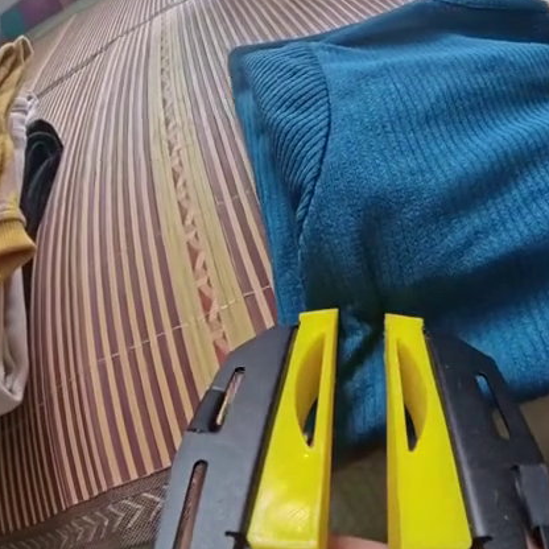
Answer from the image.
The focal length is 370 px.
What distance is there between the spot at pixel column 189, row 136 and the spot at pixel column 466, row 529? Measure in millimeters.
356 mm.
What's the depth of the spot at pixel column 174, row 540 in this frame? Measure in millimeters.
61 mm.
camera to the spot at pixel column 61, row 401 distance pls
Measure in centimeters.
25.0 cm.
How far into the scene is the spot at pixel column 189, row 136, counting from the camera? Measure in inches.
13.4 in.
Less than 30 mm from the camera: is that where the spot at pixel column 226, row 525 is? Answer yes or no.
No.
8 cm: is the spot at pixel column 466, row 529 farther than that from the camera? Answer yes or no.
No.
